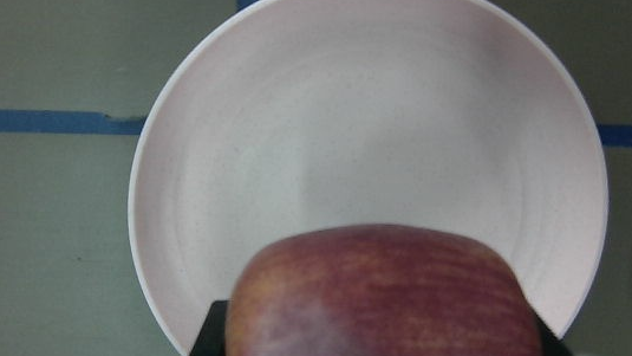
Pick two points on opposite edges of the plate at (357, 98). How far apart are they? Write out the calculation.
Real size: about 19.0 cm
Edges: (132, 172), (600, 147)
Size in pixels = sqrt((600 - 132)^2 + (172 - 147)^2) = 469 px
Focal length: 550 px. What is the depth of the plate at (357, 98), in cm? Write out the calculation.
Distance = focal length * real size / size in pixels = 550 * 19.0 / 469 = 22.3 cm
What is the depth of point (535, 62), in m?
0.219
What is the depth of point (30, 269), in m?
0.263
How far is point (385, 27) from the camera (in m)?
0.227
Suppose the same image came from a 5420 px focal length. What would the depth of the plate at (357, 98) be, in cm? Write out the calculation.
Distance = focal length * real size / size in pixels = 5420 * 19.0 / 469 = 219.6 cm
